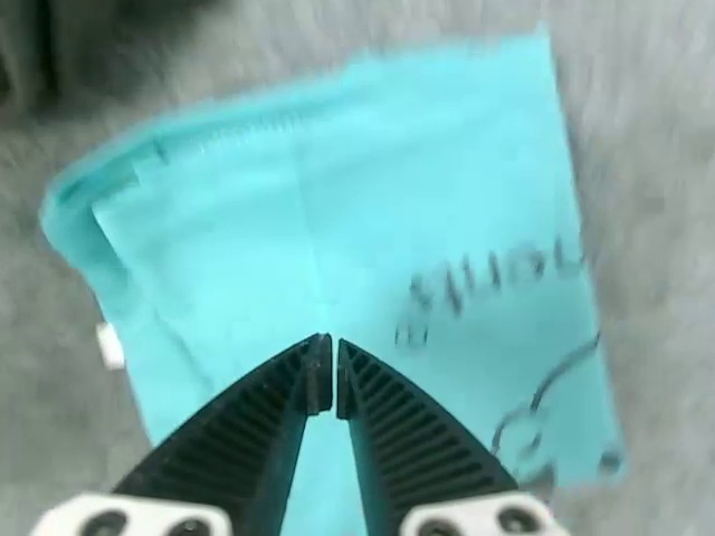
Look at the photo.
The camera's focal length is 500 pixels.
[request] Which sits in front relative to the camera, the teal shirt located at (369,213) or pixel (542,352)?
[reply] The teal shirt located at (369,213).
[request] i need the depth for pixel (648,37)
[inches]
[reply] 6.6 inches.
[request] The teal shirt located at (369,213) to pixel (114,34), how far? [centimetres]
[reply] 9.5 centimetres.
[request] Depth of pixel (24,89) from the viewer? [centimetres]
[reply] 15.3 centimetres.
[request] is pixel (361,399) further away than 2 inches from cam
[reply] Yes.
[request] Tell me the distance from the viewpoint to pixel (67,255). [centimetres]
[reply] 17.2 centimetres.
